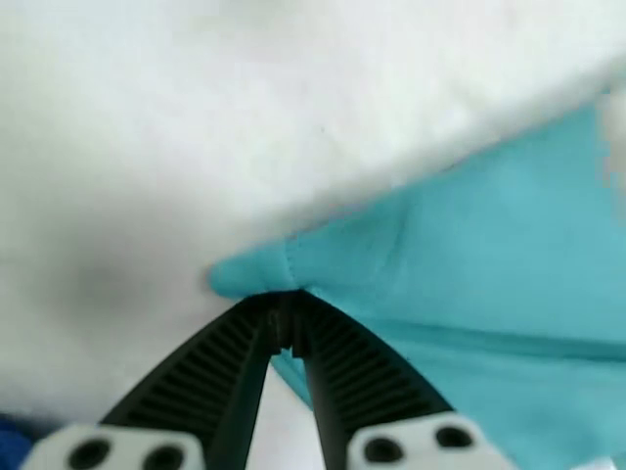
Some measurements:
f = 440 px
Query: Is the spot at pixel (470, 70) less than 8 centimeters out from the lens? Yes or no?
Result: No
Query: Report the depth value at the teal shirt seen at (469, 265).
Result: Roughly 13.9 centimeters
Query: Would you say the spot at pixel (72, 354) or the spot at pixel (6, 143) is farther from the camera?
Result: The spot at pixel (72, 354)
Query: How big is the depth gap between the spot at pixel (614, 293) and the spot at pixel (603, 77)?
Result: Roughly 2.8 centimeters
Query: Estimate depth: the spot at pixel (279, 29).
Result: Roughly 10.8 centimeters
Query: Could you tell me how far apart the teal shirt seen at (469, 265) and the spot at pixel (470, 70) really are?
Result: Roughly 5.8 centimeters
